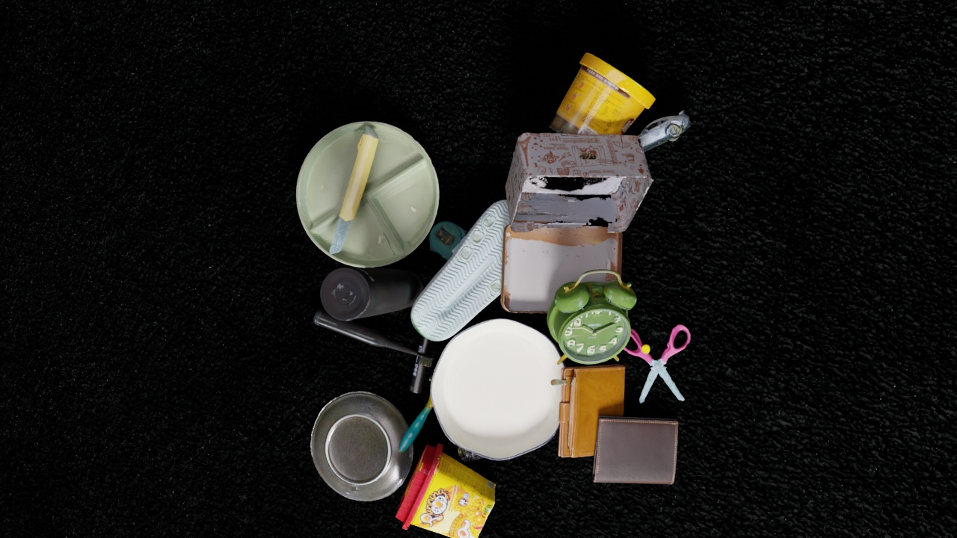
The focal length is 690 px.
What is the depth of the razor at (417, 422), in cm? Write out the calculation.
Edge pixels: (431, 400), (399, 452)
Actual span across the line of sight ≈ 9.6 cm
Span in the image = √((431 - 399)² + (452 - 400)²) = 61 px
Distance from the camera = focal length × actual span / span in the image = 690 × 9.6 / 61 = 108.6 cm
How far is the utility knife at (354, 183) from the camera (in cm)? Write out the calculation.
Edge pixels: (372, 127), (337, 253)
Actual span across the line of sight ≈ 20.4 cm
Span in the image = √((372 - 337)² + (253 - 127)²) = 131 px
Distance from the camera = focal length × actual span / span in the image = 690 × 20.4 / 131 = 107.5 cm
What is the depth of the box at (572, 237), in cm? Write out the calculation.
Edge pixels: (542, 133), (542, 313)
Actual span across the line of sight ≈ 25.6 cm
Span in the image = 313 - 133 = 180 px
Distance from the camera = focal length × actual span / span in the image = 690 × 25.6 / 180 = 98.1 cm
